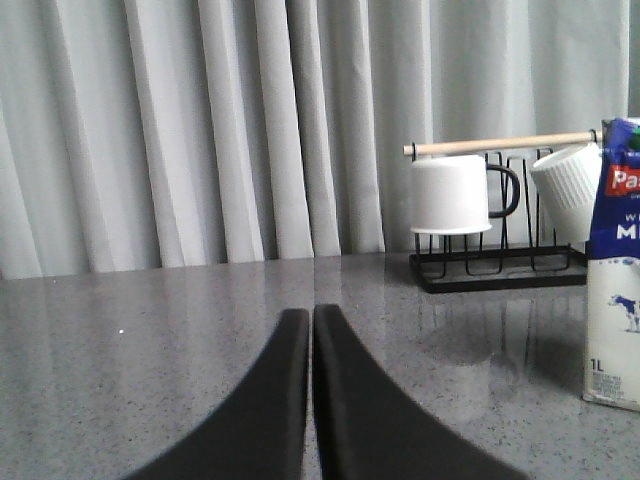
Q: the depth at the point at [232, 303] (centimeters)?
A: 61.1 cm
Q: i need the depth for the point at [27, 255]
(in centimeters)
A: 79.1 cm
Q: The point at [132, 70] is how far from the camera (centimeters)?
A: 74.7 cm
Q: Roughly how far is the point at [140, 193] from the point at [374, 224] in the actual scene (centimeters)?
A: 38.1 cm
